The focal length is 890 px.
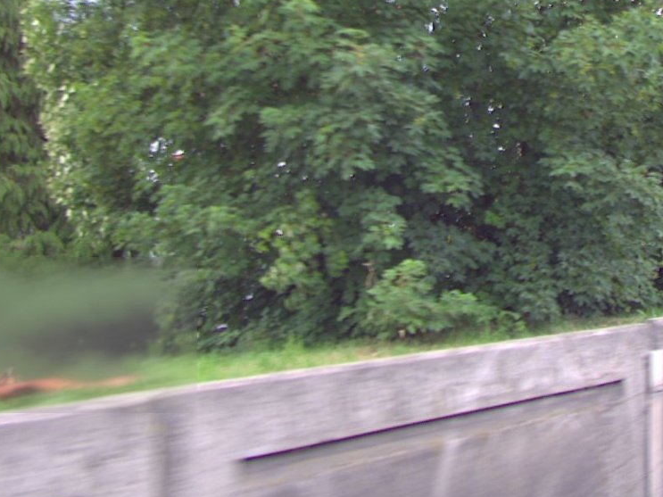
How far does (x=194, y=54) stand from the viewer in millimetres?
7743

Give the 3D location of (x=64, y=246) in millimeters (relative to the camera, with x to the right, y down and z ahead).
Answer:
(-5836, -54, 19735)

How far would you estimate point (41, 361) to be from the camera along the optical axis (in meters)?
15.3

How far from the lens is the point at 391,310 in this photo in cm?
735

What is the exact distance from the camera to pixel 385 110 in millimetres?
7194

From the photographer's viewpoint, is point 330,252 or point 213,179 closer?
point 330,252

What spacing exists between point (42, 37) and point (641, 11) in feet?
29.2

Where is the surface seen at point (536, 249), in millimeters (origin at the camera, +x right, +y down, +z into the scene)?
(2028, 9, 8663)

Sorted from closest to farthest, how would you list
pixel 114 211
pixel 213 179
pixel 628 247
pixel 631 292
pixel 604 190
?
pixel 604 190
pixel 628 247
pixel 213 179
pixel 631 292
pixel 114 211

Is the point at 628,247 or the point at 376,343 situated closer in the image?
the point at 376,343

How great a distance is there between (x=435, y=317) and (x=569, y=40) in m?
2.61

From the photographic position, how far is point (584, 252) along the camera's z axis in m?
8.48

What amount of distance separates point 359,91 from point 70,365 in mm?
10698

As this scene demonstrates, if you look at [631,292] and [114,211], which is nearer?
[631,292]

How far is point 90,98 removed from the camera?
29.5ft

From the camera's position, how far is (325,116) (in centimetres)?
716

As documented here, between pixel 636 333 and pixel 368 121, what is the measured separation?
347 cm

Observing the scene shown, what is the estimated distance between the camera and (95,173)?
37.3 ft

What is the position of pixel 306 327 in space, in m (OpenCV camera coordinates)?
(-0.25, 0.78, 9.27)

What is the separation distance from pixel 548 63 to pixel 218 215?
3.19 meters

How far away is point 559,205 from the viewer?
8884 mm

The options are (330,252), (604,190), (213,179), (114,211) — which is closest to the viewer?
(604,190)

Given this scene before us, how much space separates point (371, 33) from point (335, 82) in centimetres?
87
